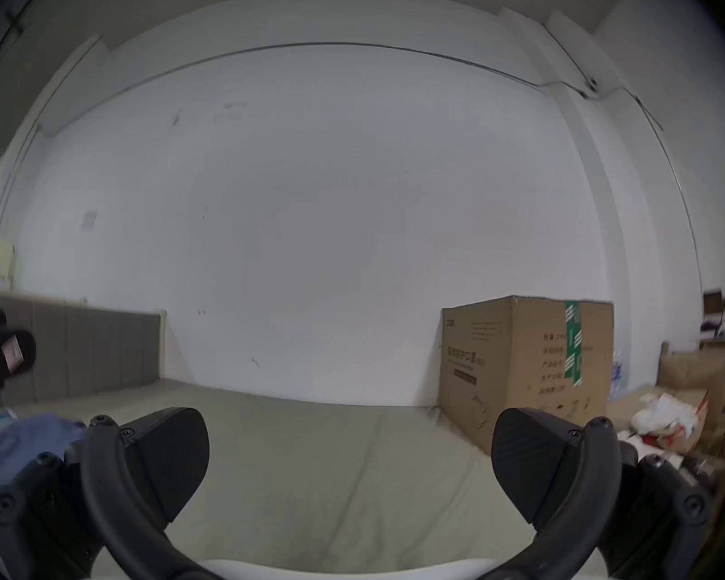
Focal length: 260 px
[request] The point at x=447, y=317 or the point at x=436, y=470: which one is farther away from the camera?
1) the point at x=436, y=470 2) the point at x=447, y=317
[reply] 2
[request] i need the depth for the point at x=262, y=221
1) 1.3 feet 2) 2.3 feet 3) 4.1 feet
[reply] 3
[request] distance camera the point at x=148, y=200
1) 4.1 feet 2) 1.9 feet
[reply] 1
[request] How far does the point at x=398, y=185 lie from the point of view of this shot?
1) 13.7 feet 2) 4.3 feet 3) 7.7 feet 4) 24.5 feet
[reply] 2
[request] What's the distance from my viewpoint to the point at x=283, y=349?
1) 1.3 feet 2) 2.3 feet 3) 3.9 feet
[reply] 3
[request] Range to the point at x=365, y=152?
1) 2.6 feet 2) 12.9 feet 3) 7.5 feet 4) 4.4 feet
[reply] 4
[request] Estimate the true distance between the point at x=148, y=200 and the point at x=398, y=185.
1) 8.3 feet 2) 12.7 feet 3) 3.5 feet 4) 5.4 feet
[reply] 4
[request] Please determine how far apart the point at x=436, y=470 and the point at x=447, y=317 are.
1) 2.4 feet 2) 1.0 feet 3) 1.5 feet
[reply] 1
